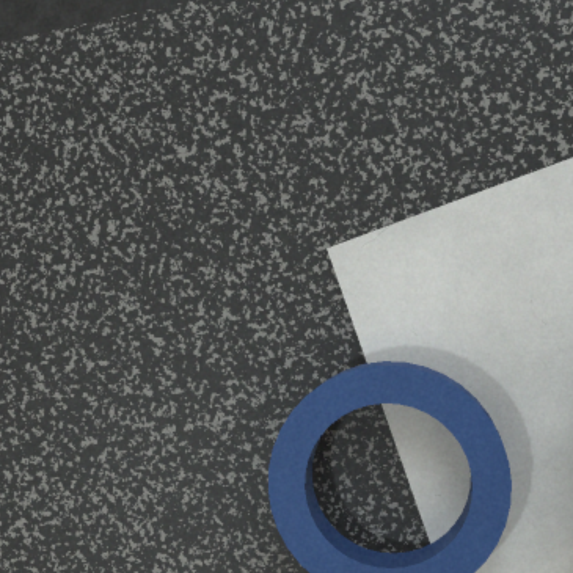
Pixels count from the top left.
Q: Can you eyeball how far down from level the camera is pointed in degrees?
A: 80
